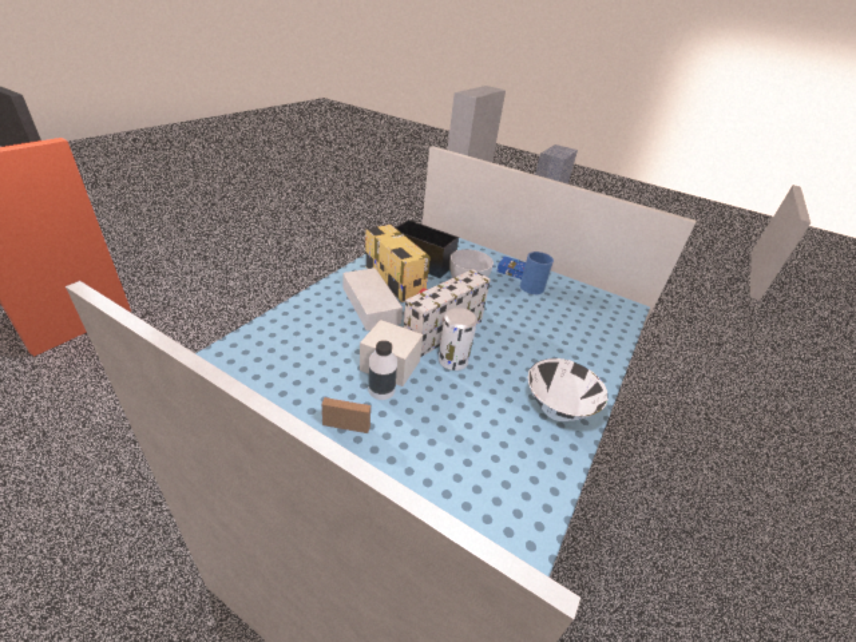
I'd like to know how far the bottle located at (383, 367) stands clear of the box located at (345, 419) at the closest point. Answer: 0.066 m.
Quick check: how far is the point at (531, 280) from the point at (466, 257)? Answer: 0.203 m.
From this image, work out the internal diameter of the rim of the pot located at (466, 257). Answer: 0.114 m.
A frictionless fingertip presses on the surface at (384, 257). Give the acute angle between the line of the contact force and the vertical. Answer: 89 degrees.
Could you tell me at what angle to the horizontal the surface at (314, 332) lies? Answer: 0 degrees.
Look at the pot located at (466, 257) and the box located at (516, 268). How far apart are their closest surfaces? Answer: 0.037 m.
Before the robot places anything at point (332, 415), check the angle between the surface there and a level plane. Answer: 90 degrees.
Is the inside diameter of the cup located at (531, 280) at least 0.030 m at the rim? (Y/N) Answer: Y.
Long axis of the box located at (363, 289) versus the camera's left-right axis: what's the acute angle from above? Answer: 65 degrees.
